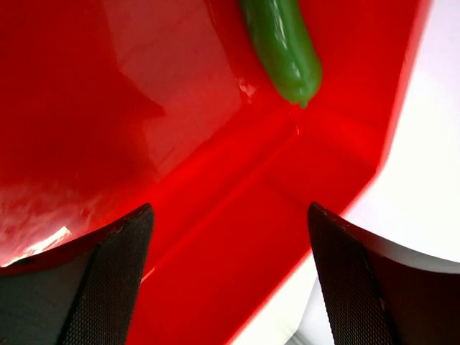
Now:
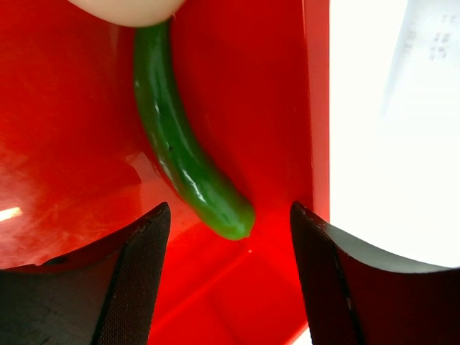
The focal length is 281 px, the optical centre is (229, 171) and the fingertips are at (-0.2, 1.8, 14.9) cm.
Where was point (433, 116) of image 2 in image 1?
out of view
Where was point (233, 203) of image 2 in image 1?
[307, 54]
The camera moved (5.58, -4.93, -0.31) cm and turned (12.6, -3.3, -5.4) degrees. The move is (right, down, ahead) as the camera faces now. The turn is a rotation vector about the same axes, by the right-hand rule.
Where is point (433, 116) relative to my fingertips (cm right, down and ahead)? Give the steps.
Match in image 1: out of view, so can't triangulate
Estimated depth ≈ 24.2 cm
Right of the camera ≈ 18.0 cm
Down from the camera ≈ -4.8 cm
From the fingertips = (right, down, depth) - fingertips = (18.0, -4.8, 24.2) - (-0.2, 1.8, 14.9) = (18.2, -6.6, 9.3) cm
Would closing now pinch that exact spot? no
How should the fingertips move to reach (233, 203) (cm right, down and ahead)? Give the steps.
Match in image 1: (307, 54)
Lens distortion: small
Corrected for the turn = (307, 54) rotated by (-12.6, 3.3, 5.4) degrees = (327, 128)
Shift in x = 327 - 233 = 94 px
Pixels from centre = 327 - 229 = 98 px
Depth = (focal length · move right - pixels from centre · move ahead) / shift = (281 · 5.58 - 98 · (-0.31)) / 94 = (1567.98 - (-30.38)) / 94 = 1598.36 / 94 = 17.0 cm
Right of the camera = (x - centre x) · depth / focal length = (233 - 229) · 17.0 / 281 = 0.2 cm
Down from the camera = (y - centre y) · depth / focal length = (203 - 171) · 17.0 / 281 = 1.9 cm
From the fingertips = (right, down, depth) - fingertips = (0.2, 1.9, 17.0) - (-0.2, 1.8, 14.9) = (0.4, 0.1, 2.1) cm
Would closing now pinch that exact spot? maybe
